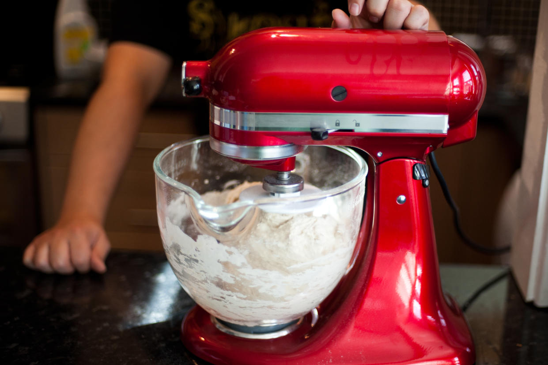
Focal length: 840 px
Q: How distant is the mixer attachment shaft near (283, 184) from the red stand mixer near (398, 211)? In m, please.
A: It's about 0.13 m.
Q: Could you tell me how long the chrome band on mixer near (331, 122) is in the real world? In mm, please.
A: About 243 mm, I think.
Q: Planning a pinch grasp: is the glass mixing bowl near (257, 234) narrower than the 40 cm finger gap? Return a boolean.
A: True
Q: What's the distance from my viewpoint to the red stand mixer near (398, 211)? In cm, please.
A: Roughly 91 cm from the viewpoint.
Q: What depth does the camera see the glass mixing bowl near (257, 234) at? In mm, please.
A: Somewhere near 852 mm.
